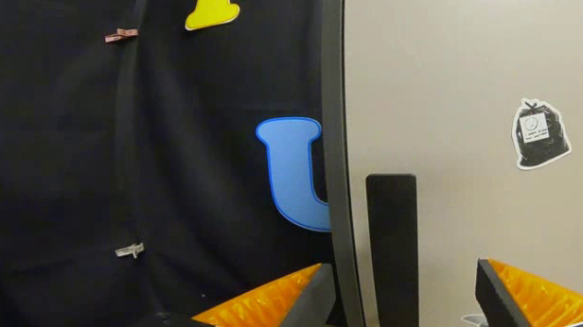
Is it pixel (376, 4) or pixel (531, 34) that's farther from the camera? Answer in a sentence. Between pixel (376, 4) and pixel (531, 34), the greater distance from the camera belongs to pixel (376, 4).
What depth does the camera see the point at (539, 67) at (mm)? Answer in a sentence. Measured from the camera, the point at (539, 67) is 142 mm away.
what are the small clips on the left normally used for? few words Holding fabric together or in place
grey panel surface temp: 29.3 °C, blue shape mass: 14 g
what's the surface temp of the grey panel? 29.3 °C
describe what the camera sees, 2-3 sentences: Black fabric with two small clips hangs on the left, with a blue J-like shape and part of a yellow shape against it. On the right is a pale grey panel with a dark vertical strip and a sticker of a black bag. Two orange gripper fingers come in from the bottom edge.
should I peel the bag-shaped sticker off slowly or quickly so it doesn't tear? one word Slowly
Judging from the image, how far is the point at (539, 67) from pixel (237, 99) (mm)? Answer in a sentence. The distance from the point at (539, 67) to pixel (237, 99) is 680 mm.
